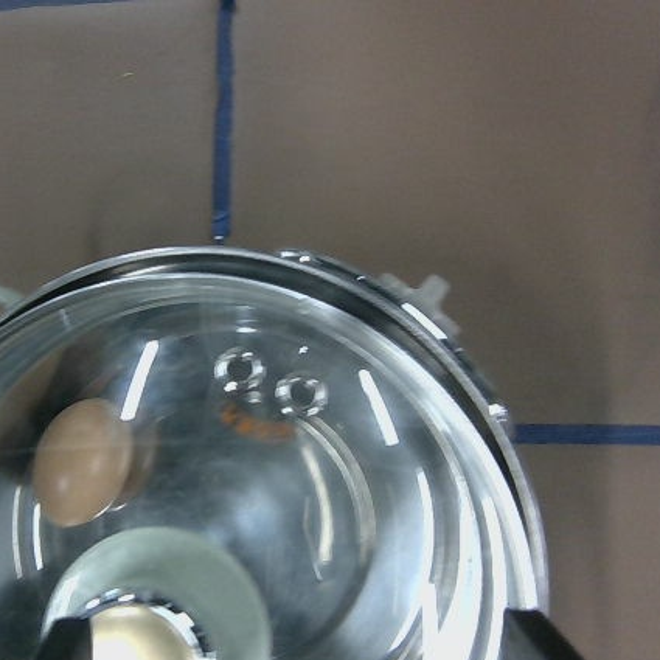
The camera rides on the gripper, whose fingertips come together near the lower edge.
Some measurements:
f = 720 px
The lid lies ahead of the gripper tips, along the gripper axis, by 18 cm.
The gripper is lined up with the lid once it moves 2 cm left and 0 cm up.
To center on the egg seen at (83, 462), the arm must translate left.
